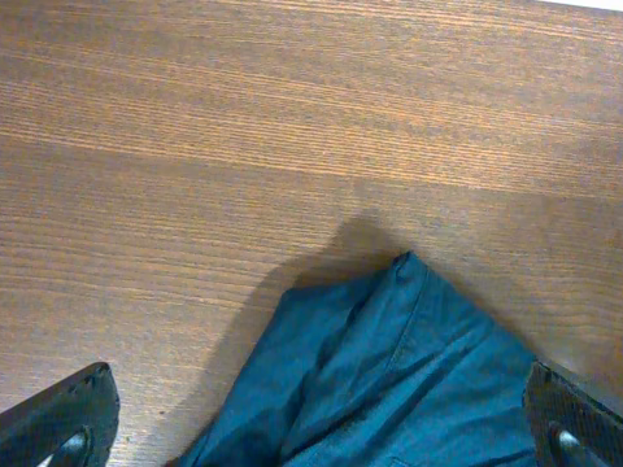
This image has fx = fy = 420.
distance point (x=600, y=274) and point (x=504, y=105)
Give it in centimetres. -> 14.9 centimetres.
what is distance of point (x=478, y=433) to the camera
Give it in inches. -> 11.8 inches.
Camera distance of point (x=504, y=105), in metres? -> 0.315 metres.
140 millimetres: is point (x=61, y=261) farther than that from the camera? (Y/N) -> Y.
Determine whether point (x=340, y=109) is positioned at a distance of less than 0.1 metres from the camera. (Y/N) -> N.
